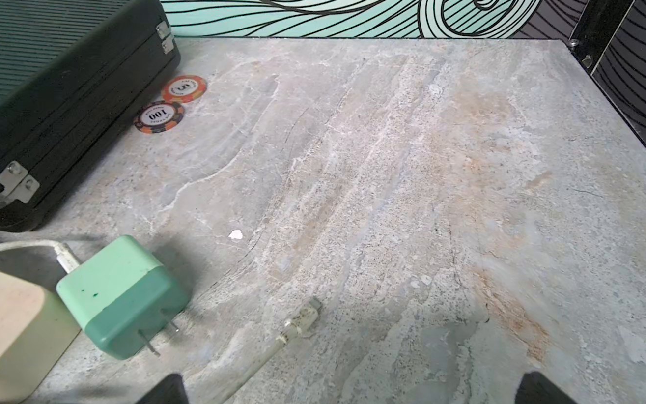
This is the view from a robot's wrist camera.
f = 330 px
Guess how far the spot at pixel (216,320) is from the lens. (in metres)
About 0.191 metres.
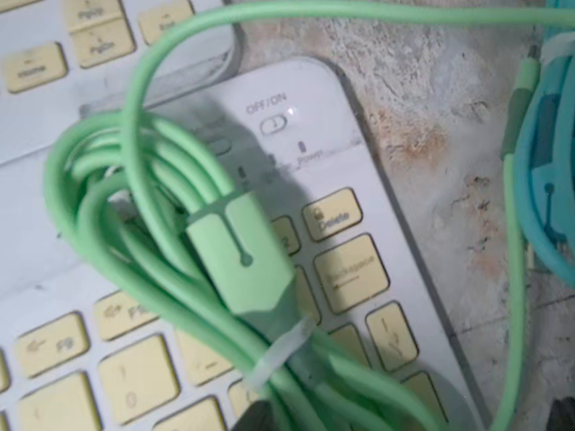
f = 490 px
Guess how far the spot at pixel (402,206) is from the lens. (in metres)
About 0.129 metres.
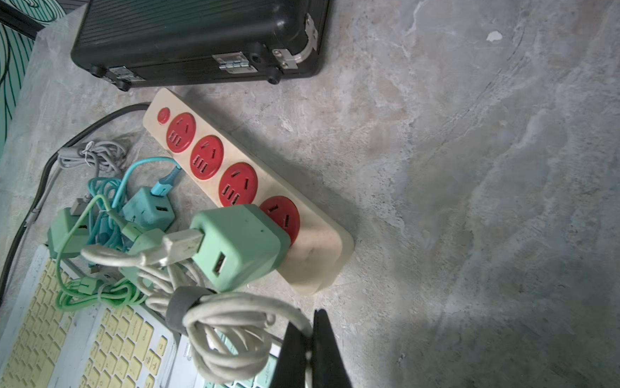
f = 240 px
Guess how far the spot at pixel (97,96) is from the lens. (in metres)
About 0.357 metres.
